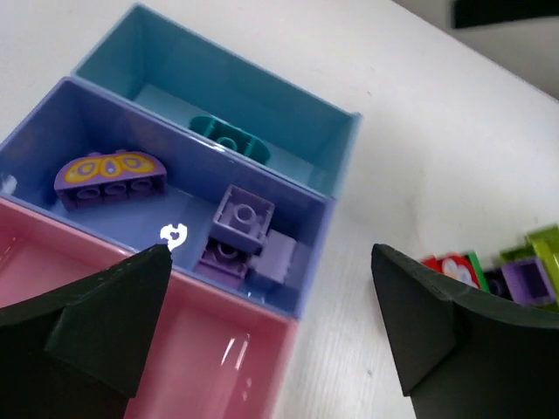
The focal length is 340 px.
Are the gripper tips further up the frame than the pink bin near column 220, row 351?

Yes.

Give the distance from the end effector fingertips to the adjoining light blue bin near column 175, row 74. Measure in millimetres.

About 177mm.

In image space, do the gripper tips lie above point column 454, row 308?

Yes.

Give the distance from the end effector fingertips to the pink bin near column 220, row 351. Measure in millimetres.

About 106mm.

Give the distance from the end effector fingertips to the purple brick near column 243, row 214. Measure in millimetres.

About 73mm.

